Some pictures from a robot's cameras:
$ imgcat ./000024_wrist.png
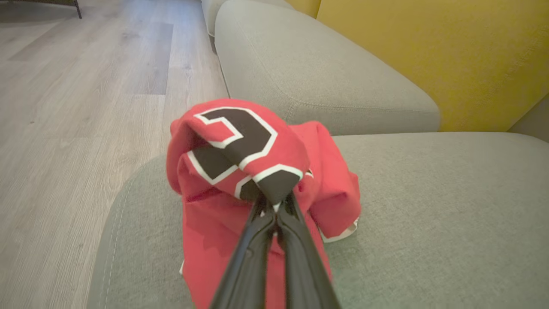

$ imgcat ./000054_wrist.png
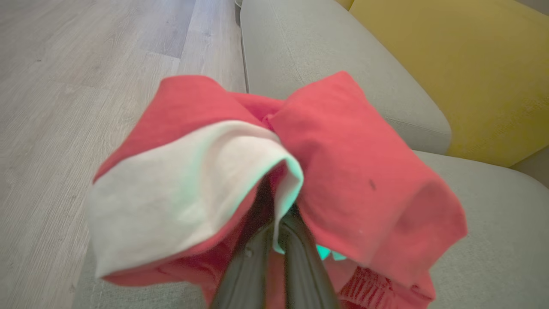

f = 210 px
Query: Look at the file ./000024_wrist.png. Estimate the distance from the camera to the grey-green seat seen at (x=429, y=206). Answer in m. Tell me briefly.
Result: Roughly 0.268 m from the viewpoint.
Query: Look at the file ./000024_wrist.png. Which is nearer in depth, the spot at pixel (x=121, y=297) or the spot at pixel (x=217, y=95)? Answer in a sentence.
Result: The spot at pixel (x=121, y=297) is nearer.
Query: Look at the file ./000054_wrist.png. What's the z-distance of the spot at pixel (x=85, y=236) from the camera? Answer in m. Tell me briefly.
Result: 0.443 m from the camera.
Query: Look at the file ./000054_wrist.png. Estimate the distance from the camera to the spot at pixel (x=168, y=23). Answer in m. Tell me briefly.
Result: Looks like 1.129 m.
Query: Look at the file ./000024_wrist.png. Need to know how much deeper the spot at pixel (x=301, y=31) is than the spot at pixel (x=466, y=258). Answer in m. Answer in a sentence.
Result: Depth difference is 0.641 m.
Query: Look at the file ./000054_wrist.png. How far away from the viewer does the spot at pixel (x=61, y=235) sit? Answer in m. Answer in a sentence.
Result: The depth is 0.428 m.
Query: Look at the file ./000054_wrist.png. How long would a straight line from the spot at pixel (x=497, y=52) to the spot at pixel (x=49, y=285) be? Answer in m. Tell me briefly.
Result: About 1.177 m apart.
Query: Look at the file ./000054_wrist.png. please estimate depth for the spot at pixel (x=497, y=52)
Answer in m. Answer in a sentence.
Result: It's about 0.571 m away.
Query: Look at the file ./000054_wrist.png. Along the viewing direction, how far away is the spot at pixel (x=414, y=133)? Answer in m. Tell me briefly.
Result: Around 0.547 m.
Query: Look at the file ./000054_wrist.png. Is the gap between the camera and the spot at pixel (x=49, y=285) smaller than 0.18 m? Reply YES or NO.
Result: NO
